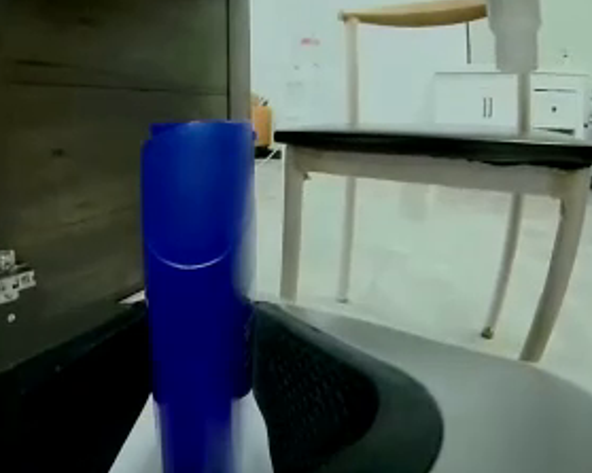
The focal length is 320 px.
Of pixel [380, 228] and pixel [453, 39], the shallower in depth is pixel [380, 228].
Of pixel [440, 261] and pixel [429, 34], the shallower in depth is pixel [440, 261].
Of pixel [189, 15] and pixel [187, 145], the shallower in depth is pixel [187, 145].
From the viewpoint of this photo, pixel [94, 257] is 300 millimeters away.
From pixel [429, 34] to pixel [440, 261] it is 2076 millimeters.
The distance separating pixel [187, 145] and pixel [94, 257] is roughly 284 millimeters.
